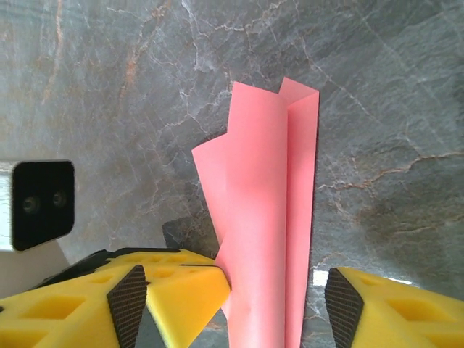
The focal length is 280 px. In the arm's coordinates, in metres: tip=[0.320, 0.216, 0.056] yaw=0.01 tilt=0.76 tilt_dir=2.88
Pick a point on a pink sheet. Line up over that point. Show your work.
Pink sheet: pixel (255, 170)
Where the gripper would land: (296, 237)
Error right in the picture ≈ -0.012 m
Error up in the picture ≈ 0.030 m
Picture right, in the arm's axes = (cos(yaw), sin(yaw)) = (cos(0.01), sin(0.01)) = (1.000, 0.010)
Picture up, in the arm's axes = (-sin(yaw), cos(yaw)) = (-0.010, 1.000)
Move = error right · picture right + error up · picture up = -0.012 · (1.000, 0.010) + 0.030 · (-0.010, 1.000) = (-0.012, 0.030) m
Goal = tip + move = (0.320, 0.216) + (-0.012, 0.030) = (0.308, 0.246) m
Distance to move = √((-0.012)² + 0.030²) = 0.032 m
Lined up already (within 0.02 m)? 0.032 ≥ 0.02, so no
